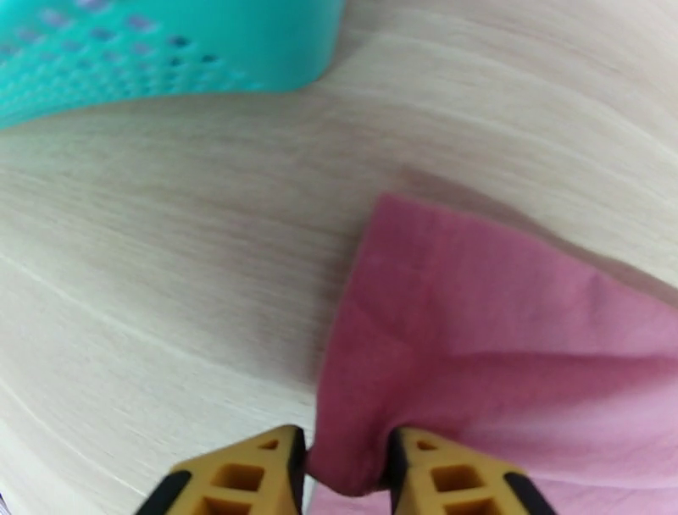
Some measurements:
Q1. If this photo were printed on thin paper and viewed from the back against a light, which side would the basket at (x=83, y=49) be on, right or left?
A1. right

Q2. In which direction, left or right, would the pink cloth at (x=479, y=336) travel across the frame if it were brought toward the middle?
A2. left

